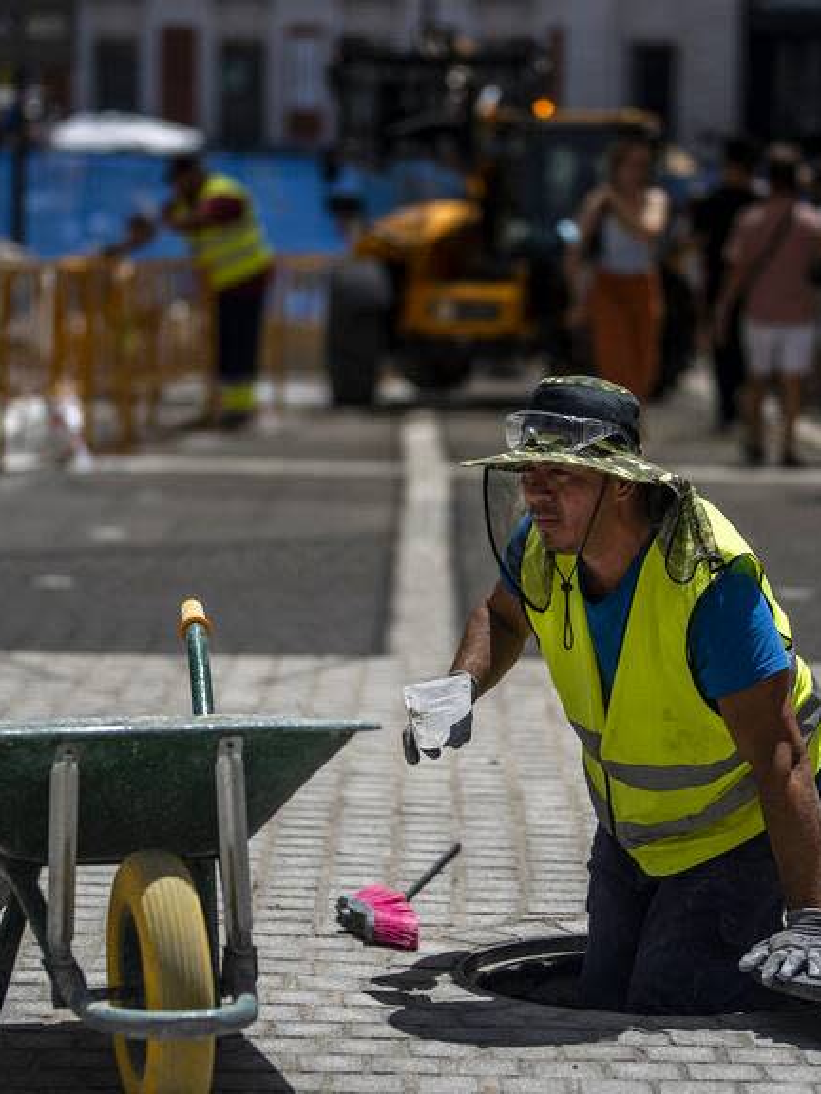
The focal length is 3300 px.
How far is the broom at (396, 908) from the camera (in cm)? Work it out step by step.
Edges: (334, 909), (462, 848)
Real size: about 27.0 cm
Size in the image = sqrt((462 - 334)^2 + (909 - 848)^2) = 142 px
Depth = focal length * real size / size in the image = 3300 * 27.0 / 142 = 627.5 cm
